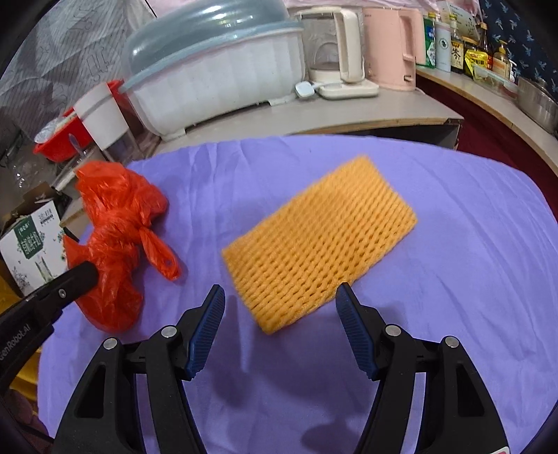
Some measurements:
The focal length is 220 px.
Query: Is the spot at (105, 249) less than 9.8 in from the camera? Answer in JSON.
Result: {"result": true}
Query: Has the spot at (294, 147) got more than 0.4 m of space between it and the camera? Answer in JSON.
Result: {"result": false}
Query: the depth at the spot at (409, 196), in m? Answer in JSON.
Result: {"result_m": 0.16}
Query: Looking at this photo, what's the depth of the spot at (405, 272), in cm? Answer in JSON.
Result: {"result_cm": 12}
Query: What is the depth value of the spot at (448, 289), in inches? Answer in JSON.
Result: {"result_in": 4}
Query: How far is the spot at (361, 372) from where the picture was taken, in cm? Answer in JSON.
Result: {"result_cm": 10}
